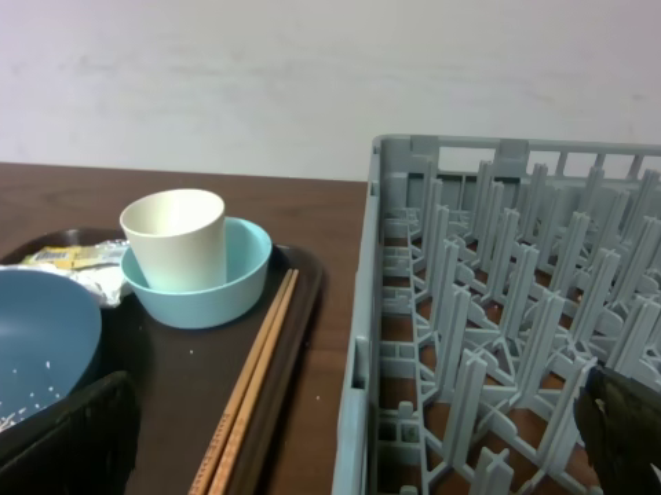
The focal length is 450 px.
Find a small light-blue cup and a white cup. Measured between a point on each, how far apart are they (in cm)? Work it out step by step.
Small light-blue cup: at (194, 310), depth ≈ 33.4 cm
White cup: at (172, 220), depth ≈ 36.0 cm
Gap in the image plane ≈ 7.4 cm
Depth gap = 36.0 − 33.4 = 2.6 cm
Straight-line distance = √(gap in the image plane² + depth gap²) = √(7.4² + 2.6²) = 7.8 cm
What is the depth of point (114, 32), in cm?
55.0
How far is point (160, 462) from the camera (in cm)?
25.3
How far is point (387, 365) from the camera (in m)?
0.307
